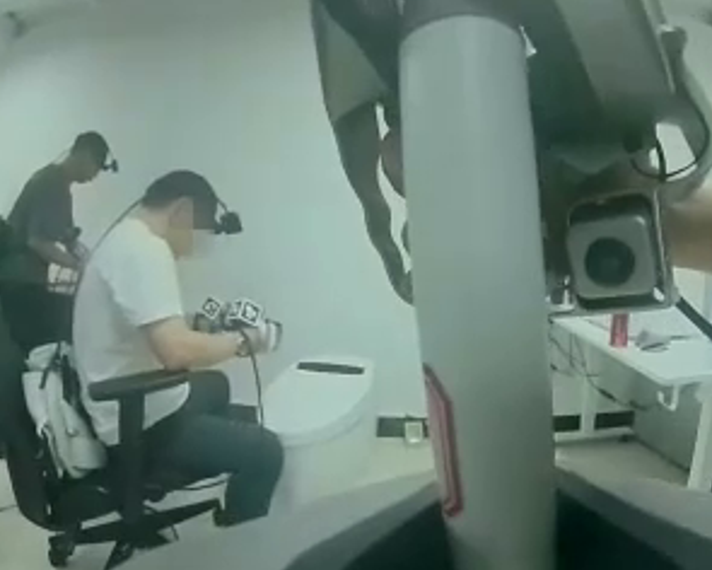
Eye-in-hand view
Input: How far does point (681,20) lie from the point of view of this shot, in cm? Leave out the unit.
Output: 137.9
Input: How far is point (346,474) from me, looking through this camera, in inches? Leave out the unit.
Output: 52.9
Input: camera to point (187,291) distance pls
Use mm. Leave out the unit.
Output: 2230
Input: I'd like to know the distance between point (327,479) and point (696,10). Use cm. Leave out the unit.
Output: 347.4
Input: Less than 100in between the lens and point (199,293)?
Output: yep
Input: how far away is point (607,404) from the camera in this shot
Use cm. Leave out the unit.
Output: 160.9
